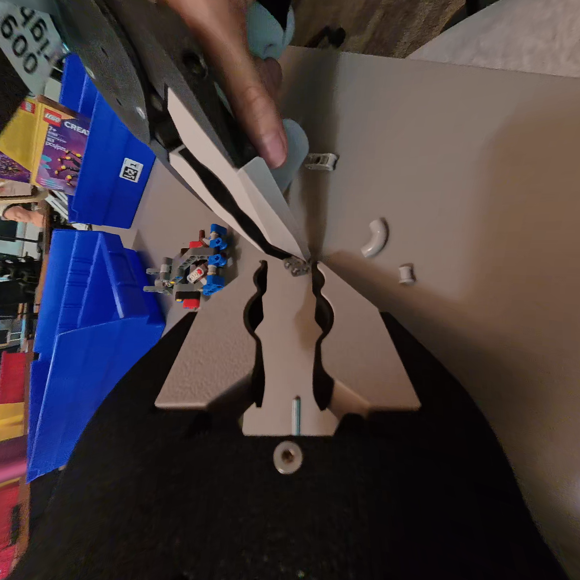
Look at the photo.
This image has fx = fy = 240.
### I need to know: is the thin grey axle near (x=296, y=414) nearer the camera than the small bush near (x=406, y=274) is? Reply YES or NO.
NO

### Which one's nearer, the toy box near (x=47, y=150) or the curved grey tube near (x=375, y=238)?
It's the curved grey tube.

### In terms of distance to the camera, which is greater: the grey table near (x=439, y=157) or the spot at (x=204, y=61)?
I think the grey table near (x=439, y=157).

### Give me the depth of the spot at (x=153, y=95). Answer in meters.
Maybe 0.113 meters.

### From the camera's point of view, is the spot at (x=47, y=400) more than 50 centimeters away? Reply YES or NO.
NO

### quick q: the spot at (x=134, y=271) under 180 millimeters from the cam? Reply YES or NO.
NO

